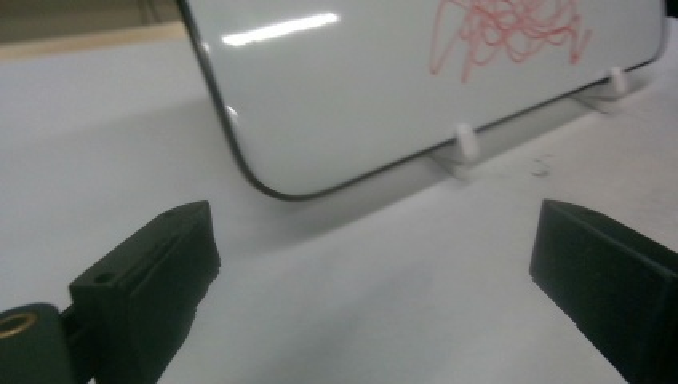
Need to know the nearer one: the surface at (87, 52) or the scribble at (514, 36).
The scribble at (514, 36).
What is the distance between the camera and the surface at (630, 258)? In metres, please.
Somewhere near 0.064 m.
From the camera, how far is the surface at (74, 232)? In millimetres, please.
175 mm, roughly.
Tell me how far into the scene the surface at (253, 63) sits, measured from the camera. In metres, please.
0.149 m from the camera.
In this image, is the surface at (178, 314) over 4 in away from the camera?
No
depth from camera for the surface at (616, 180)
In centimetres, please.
Close to 23.7 cm.
